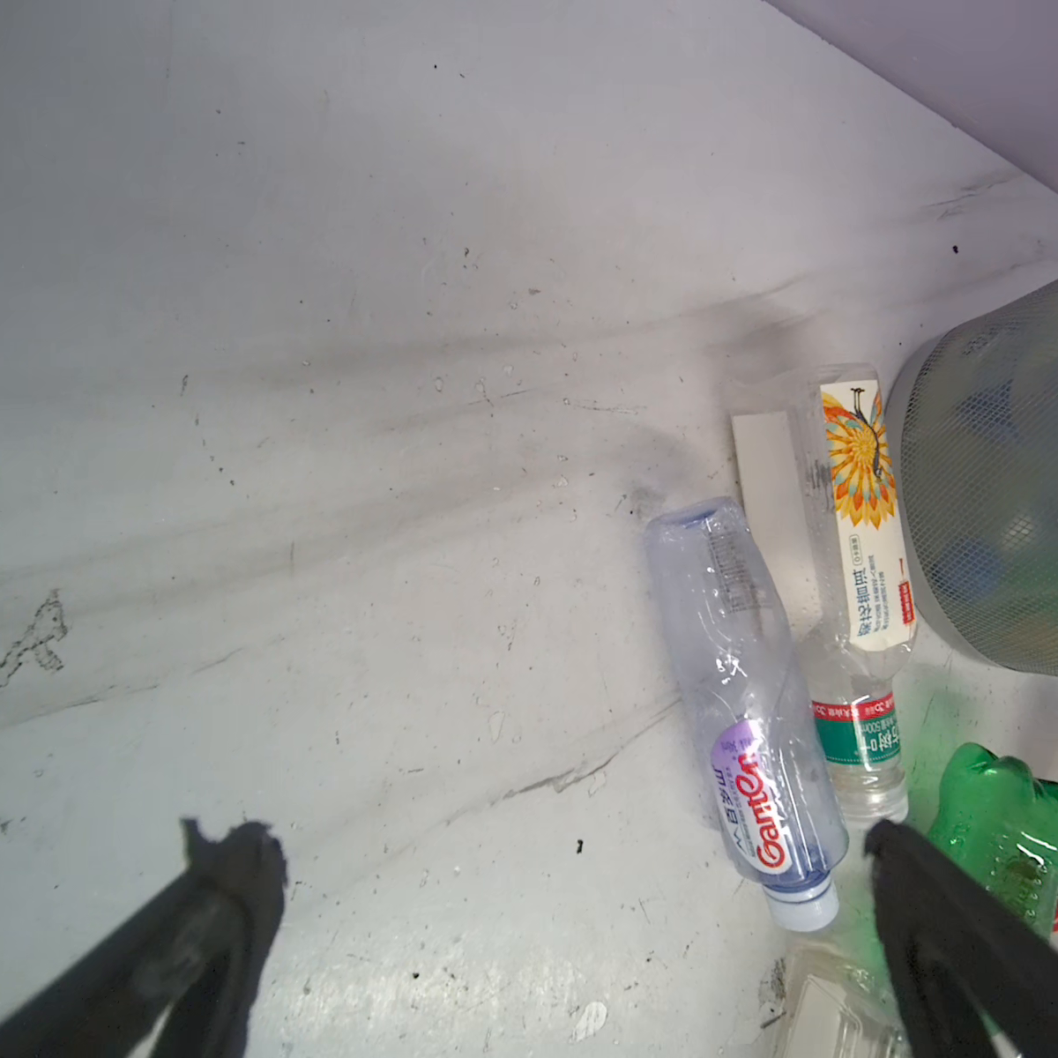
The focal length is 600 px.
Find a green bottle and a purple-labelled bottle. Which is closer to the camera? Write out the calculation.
Green bottle: at (1010, 821), depth: about 28.9 cm
Purple-labelled bottle: at (722, 611), depth: about 25.6 cm
Compare the depths: 25.6 < 28.9
Answer: purple-labelled bottle
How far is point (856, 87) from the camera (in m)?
0.392
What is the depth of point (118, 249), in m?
0.224
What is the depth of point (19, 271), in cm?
21.2
